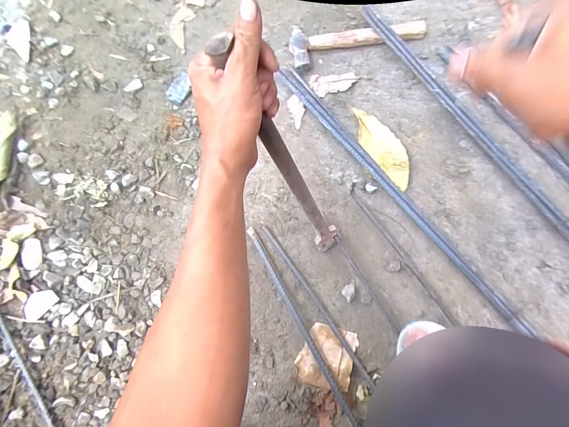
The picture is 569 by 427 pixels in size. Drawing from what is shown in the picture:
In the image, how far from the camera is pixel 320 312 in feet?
1.78

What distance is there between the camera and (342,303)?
552mm

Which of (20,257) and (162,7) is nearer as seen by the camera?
(20,257)

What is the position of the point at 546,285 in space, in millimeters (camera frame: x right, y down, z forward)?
(480, 133, 558)

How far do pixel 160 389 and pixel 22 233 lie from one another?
524 millimetres

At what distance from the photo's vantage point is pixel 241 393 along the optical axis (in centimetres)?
22.2

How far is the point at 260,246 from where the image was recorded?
0.56 metres

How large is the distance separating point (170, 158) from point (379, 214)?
450 mm

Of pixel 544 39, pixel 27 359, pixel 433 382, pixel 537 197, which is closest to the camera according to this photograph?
pixel 544 39

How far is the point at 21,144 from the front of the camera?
57.7 cm

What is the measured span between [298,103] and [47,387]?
2.351 ft

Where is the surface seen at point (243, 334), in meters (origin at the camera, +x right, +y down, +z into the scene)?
(-0.034, 0.099, 0.234)

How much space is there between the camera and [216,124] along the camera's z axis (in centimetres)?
25.6

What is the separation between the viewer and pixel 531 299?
1.816 ft

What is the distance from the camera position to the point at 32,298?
0.51m

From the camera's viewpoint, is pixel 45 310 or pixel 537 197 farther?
pixel 537 197

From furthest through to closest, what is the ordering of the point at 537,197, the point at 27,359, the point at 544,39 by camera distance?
the point at 537,197, the point at 27,359, the point at 544,39

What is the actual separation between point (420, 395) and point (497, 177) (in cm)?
54.1

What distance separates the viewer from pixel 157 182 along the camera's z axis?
0.61 m

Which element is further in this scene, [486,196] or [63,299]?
[486,196]

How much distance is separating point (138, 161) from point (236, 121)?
462 millimetres

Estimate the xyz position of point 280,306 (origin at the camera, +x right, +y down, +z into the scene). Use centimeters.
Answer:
(-0.7, 17.4, 54.5)

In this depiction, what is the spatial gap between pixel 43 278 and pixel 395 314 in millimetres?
654
